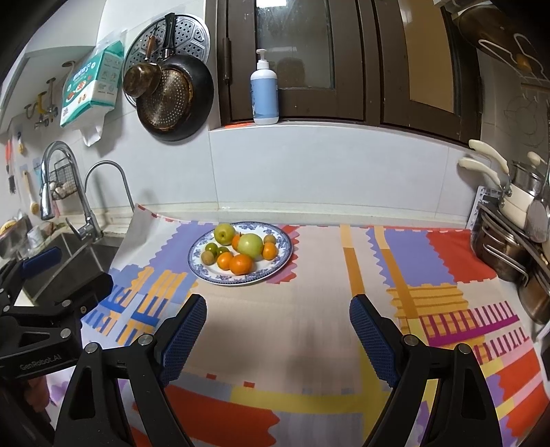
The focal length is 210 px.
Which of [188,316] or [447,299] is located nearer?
[188,316]

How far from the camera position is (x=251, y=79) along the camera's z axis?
371mm

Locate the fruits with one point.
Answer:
[251,244]

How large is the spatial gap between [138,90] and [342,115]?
484 mm

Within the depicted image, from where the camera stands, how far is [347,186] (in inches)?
18.43

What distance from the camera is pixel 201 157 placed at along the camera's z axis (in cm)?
47.5

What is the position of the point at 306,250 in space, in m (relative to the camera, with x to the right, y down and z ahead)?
(0.059, 0.029, 0.443)

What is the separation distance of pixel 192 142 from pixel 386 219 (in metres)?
0.515

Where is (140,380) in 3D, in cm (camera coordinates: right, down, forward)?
(-4.6, 4.8, 4.7)

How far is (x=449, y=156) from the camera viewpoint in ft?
1.219

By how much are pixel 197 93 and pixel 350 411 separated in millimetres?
596

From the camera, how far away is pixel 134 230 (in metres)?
0.468

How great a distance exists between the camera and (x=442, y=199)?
433mm

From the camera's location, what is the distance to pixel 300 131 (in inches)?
16.38

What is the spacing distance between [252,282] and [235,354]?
0.131m

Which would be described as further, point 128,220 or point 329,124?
point 128,220

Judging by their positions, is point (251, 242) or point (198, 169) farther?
point (198, 169)

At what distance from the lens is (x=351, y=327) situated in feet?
0.905
